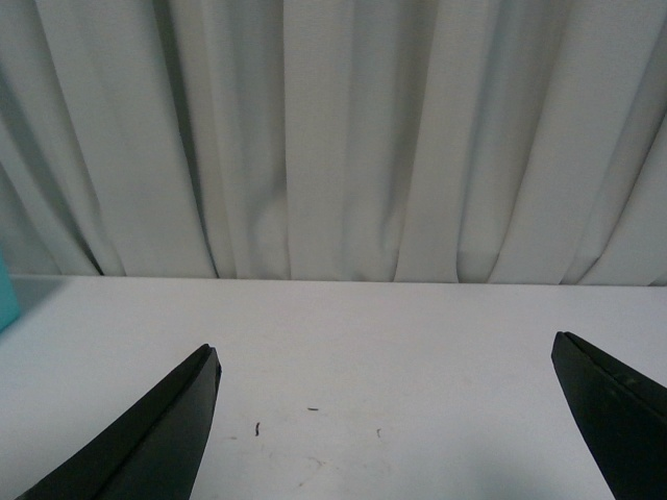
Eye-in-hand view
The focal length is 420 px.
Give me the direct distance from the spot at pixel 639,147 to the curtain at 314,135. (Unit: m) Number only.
0.36
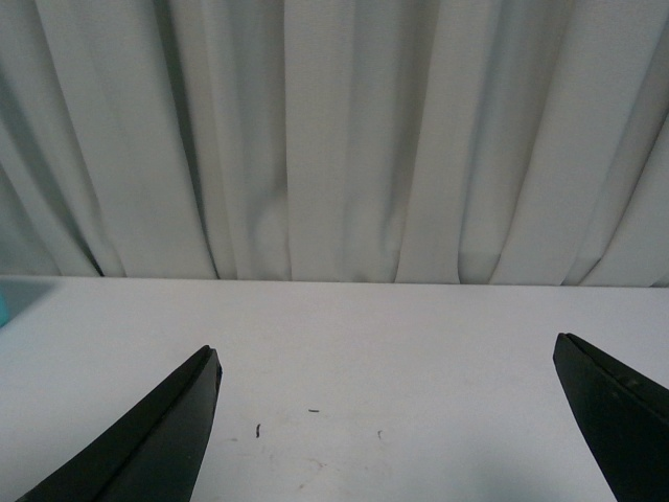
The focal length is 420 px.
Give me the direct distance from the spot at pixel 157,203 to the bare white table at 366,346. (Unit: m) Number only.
0.32
